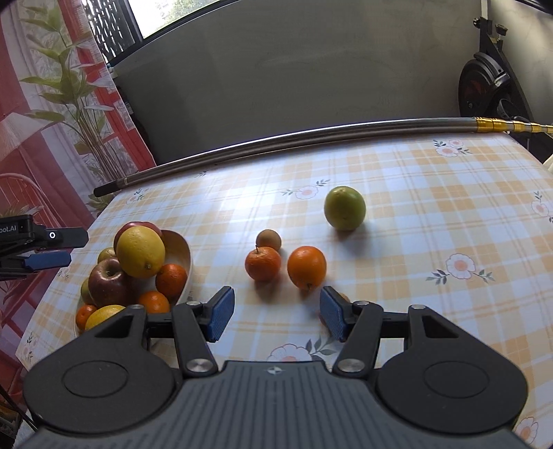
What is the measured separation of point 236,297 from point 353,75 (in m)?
1.34

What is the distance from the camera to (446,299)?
0.587 feet

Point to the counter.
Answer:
[431,213]

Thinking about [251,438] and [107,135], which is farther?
[107,135]

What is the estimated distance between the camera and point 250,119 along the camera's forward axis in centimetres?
143.7

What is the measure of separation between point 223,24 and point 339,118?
33.65 inches

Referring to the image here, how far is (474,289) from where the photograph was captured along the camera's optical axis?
17.3 cm

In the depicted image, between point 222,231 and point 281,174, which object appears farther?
point 281,174

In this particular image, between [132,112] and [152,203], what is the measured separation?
143.4cm

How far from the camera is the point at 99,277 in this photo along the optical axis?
236 millimetres

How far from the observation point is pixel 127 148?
912mm

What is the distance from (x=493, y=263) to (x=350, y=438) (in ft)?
0.81

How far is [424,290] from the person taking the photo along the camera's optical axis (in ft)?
0.63

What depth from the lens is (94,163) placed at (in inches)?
30.92

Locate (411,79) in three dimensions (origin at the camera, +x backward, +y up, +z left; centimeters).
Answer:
(-107.1, 80.2, -73.9)

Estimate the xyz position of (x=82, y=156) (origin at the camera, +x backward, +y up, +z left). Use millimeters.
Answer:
(-736, 269, 711)

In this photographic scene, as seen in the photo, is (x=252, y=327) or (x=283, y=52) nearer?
(x=252, y=327)

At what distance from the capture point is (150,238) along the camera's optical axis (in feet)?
0.81
